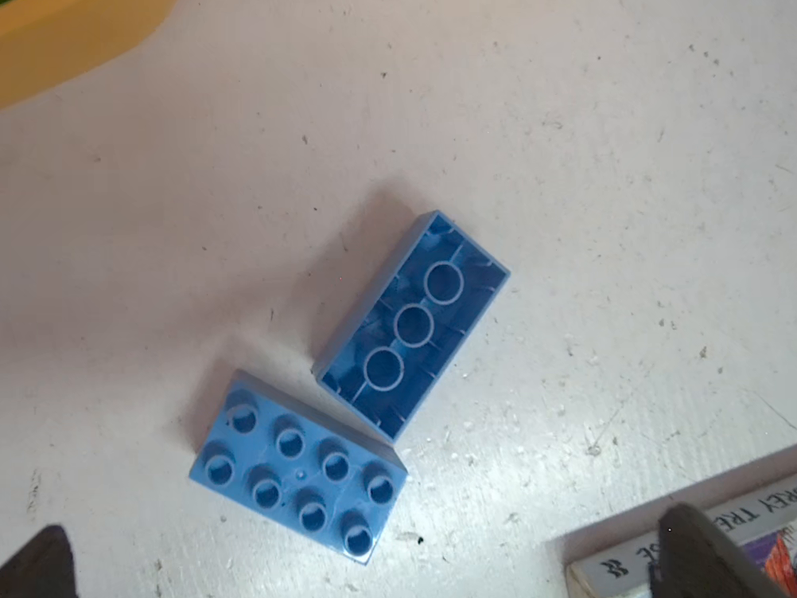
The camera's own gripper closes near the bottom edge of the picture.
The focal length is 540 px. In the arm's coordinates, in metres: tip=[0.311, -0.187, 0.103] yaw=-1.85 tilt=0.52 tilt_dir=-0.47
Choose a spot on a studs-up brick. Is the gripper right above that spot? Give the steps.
Studs-up brick: pixel (298, 490)
Where the gripper would land: (292, 445)
Error right in the image ~ 0.002 m
Error up in the image ~ -0.015 m
Image right, in the arm's axes = (cos(yaw), sin(yaw)) = (cos(-1.85), sin(-1.85)) = (-0.276, -0.961)
Image up, in the arm's axes = (-sin(yaw), cos(yaw)) = (0.961, -0.276)
Move = error right * image right + error up * image up = 0.002 * (-0.276, -0.961) + (-0.015) * (0.961, -0.276) = (-0.015, 0.002) m
Target = tip + move = (0.311, -0.187) + (-0.015, 0.002) = (0.296, -0.185) m
Distance to move = sqrt((-0.015)**2 + 0.002**2) = 0.015 m
Lined up (within 0.02 m)? 0.015 < 0.02, so yes
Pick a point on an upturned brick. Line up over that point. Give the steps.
Upturned brick: pixel (414, 326)
Where the gripper would land: (292, 445)
Error right in the image ~ 0.039 m
Error up in the image ~ 0.033 m
Image right, in the arm's axes = (cos(yaw), sin(yaw)) = (cos(-1.85), sin(-1.85)) = (-0.276, -0.961)
Image up, in the arm's axes = (-sin(yaw), cos(yaw)) = (0.961, -0.276)
Move = error right * image right + error up * image up = 0.039 * (-0.276, -0.961) + 0.033 * (0.961, -0.276) = (0.021, -0.047) m
Target = tip + move = (0.311, -0.187) + (0.021, -0.047) = (0.332, -0.234) m
Distance to move = sqrt(0.021**2 + (-0.047)**2) = 0.051 m
Lined up already (within 0.02 m)? 0.051 >= 0.02, so no
